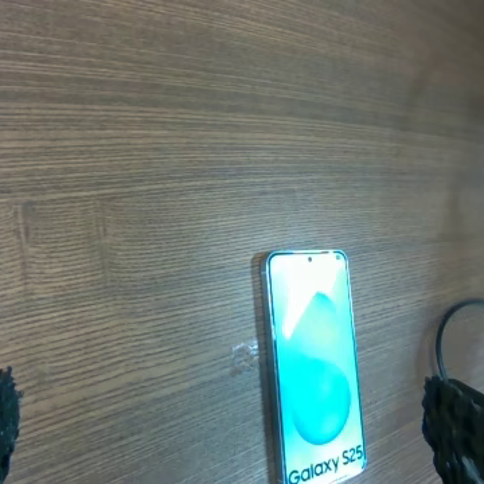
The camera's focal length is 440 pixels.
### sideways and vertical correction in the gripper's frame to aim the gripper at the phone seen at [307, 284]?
Go 49 millimeters right and 73 millimeters down.

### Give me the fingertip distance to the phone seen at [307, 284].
Around 188 millimeters, I'd say.

